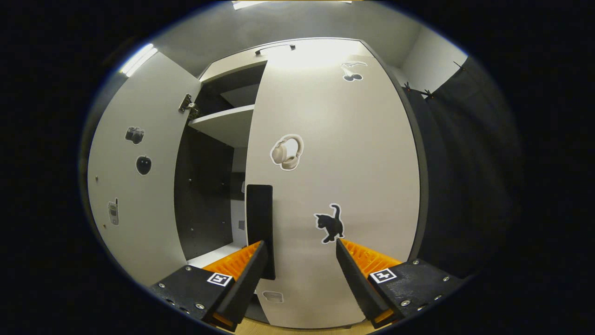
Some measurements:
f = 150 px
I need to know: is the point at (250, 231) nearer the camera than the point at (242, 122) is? yep
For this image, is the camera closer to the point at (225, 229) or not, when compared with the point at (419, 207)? nope
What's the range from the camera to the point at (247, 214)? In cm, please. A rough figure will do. 17
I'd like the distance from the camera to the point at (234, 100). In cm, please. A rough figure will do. 45
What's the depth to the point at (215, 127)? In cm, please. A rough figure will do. 35
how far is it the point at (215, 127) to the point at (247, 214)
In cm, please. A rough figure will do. 31
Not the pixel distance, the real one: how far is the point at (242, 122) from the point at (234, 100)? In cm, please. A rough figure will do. 21
